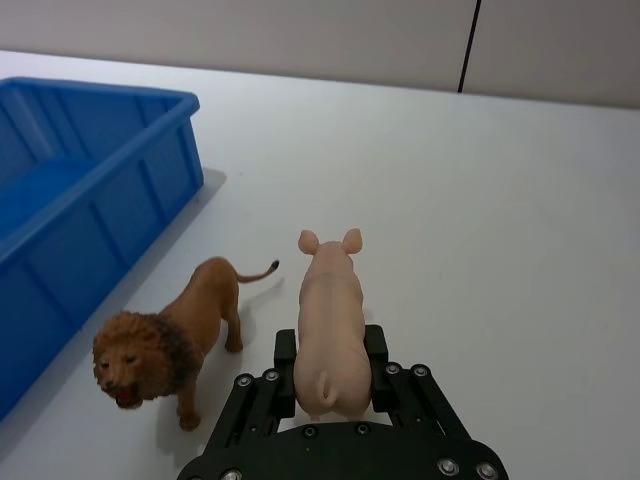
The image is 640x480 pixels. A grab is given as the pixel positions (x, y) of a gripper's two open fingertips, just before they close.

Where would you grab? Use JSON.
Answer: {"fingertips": [[135, 301], [260, 352]]}

